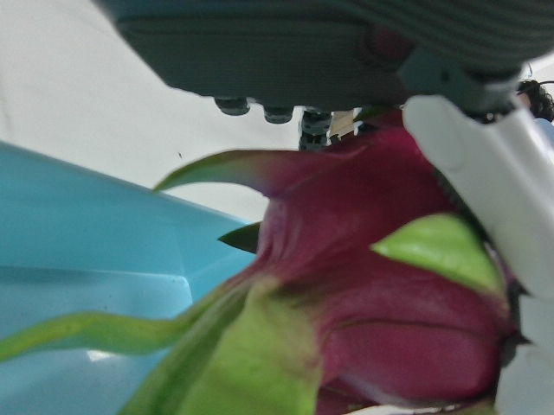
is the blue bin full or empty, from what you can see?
The visible part of its inside looks empty, though the fruit blocks some of the view.
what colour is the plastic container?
It's light blue.
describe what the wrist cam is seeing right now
A dragon fruit with green-tipped scales fills the middle of the view, right up against the gripper's dark and white parts. A light blue plastic container sits on the left, on a pale surface. Part of someone's dark-haired head shows at the right edge.
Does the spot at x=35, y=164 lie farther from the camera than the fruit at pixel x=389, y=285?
yes
